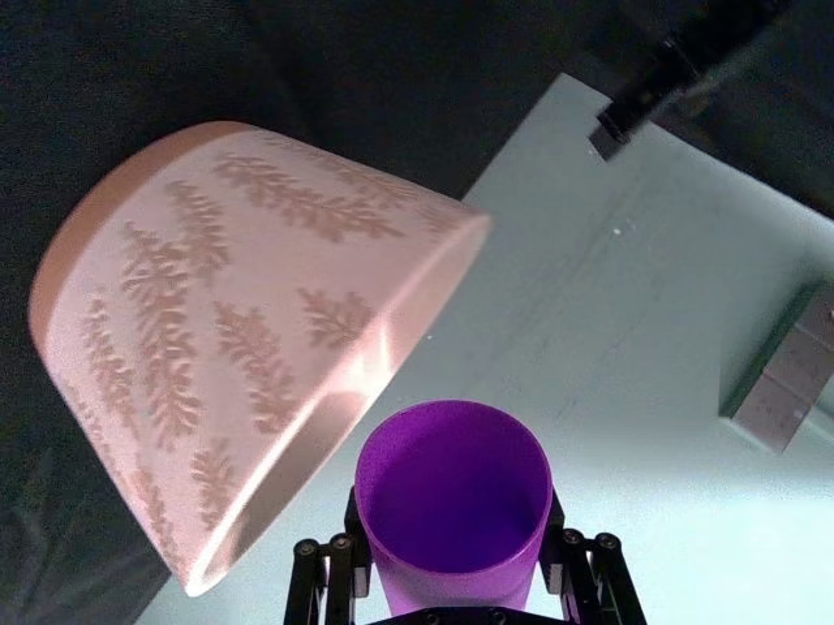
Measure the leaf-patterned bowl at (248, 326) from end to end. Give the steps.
Actual size ≈ 9.9 cm
Edge pixels: (99, 457), (345, 159)
Size in pixels = √((345 - 99)² + (457 - 159)²) = 386 px
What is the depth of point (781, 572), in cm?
74.8
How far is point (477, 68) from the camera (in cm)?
30.9
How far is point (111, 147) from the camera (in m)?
0.12
